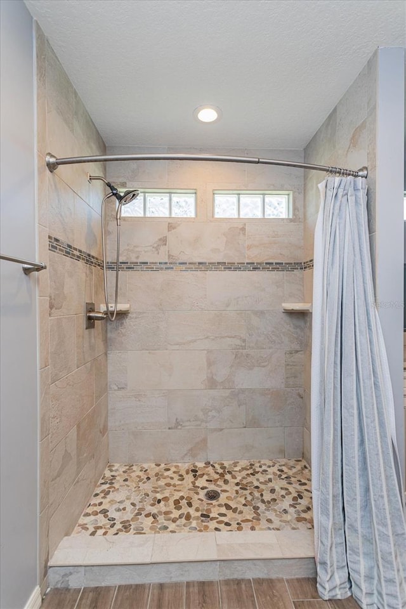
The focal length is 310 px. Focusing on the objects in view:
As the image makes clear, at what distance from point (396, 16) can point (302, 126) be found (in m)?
0.81

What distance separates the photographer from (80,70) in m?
1.58

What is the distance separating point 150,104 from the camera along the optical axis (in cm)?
184

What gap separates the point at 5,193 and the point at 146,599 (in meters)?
1.78

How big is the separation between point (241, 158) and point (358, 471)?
153cm

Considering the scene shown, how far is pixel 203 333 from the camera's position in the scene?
2348 millimetres

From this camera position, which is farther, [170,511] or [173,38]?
[170,511]

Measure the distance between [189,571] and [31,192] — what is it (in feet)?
6.04

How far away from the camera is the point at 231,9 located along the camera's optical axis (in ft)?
4.03

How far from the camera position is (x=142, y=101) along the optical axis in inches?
71.4

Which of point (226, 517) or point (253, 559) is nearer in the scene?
point (253, 559)

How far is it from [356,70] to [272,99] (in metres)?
0.44

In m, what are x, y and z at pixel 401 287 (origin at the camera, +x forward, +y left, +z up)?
(1.42, -0.92, 0.08)

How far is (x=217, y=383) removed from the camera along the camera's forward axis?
2365 mm

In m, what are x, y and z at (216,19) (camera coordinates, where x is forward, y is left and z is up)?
(1.27, -0.06, 1.18)

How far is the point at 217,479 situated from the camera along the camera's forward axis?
2.14 meters

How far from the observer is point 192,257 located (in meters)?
2.33

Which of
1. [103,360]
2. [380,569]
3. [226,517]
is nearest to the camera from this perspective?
[380,569]

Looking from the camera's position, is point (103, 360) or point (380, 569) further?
point (103, 360)

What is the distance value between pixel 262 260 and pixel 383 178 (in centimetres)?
104

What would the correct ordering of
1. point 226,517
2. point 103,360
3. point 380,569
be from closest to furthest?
point 380,569, point 226,517, point 103,360

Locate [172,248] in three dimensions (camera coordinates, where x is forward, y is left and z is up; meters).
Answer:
(2.33, 0.23, 0.43)

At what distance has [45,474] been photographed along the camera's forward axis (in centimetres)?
135
